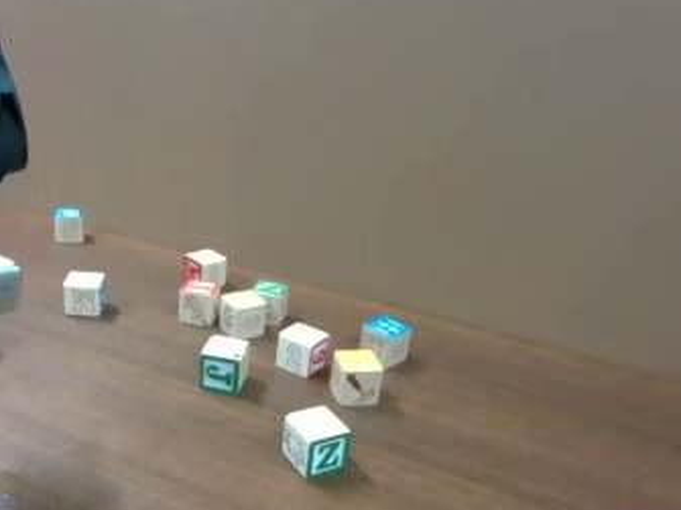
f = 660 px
1. Is the pale wooden cube at (316, 439) under 9 centimeters wide?
yep
2. Using the wrist camera's axes, express the position of the letter-A cube at (224, 354) relative to the pale wooden cube at (316, 439) as left/right, up/down and forward/back distances.
left 6.1 centimeters; up 4.4 centimeters; forward 8.1 centimeters
